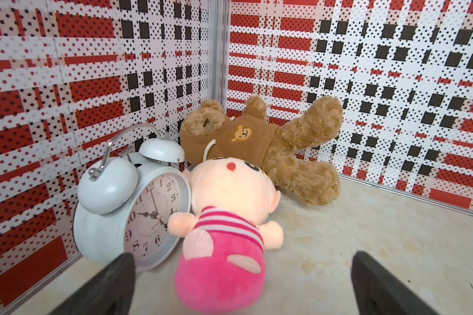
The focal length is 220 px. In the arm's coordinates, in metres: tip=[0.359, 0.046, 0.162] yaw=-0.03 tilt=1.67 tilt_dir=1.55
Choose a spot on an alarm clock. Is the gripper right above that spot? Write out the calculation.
Alarm clock: pixel (139, 217)
Going straight down, the gripper lands: below the picture
Gap right in the picture ≈ -0.096 m
Gap up in the picture ≈ 0.113 m
Picture right, in the arm's axes = (cos(yaw), sin(yaw)) = (cos(-0.03), sin(-0.03)) = (1.000, -0.030)
Picture up, in the arm's axes = (-sin(yaw), cos(yaw)) = (0.030, 1.000)
Move = gap right · picture right + gap up · picture up = -0.096 · (1.000, -0.030) + 0.113 · (0.030, 1.000) = (-0.093, 0.116) m
New position = tip + move = (0.359, 0.046) + (-0.093, 0.116) = (0.266, 0.162) m
Distance to move = √((-0.093)² + 0.116²) = 0.149 m
Lined up (within 0.02 m)? 0.149 ≥ 0.02, so no
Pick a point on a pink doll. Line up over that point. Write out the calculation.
Pink doll: pixel (222, 257)
Going straight down, the gripper lands: below the picture
Gap right in the picture ≈ -0.009 m
Gap up in the picture ≈ 0.083 m
Picture right, in the arm's axes = (cos(yaw), sin(yaw)) = (cos(-0.03), sin(-0.03)) = (1.000, -0.030)
Picture up, in the arm's axes = (-sin(yaw), cos(yaw)) = (0.030, 1.000)
Move = gap right · picture right + gap up · picture up = -0.009 · (1.000, -0.030) + 0.083 · (0.030, 1.000) = (-0.007, 0.083) m
New position = tip + move = (0.359, 0.046) + (-0.007, 0.083) = (0.352, 0.129) m
Distance to move = √((-0.007)² + 0.083²) = 0.083 m
Lined up before the move (within 0.02 m)? 0.083 ≥ 0.02, so no
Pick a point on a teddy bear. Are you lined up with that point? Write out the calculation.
Teddy bear: pixel (247, 143)
Going straight down, the gripper lands: below the picture
Gap right in the picture ≈ 0.017 m
Gap up in the picture ≈ 0.292 m
Picture right, in the arm's axes = (cos(yaw), sin(yaw)) = (cos(-0.03), sin(-0.03)) = (1.000, -0.030)
Picture up, in the arm's axes = (-sin(yaw), cos(yaw)) = (0.030, 1.000)
Move = gap right · picture right + gap up · picture up = 0.017 · (1.000, -0.030) + 0.292 · (0.030, 1.000) = (0.026, 0.291) m
New position = tip + move = (0.359, 0.046) + (0.026, 0.291) = (0.385, 0.337) m
Distance to move = √(0.026² + 0.291²) = 0.292 m
Lined up (within 0.02 m)? 0.292 ≥ 0.02, so no
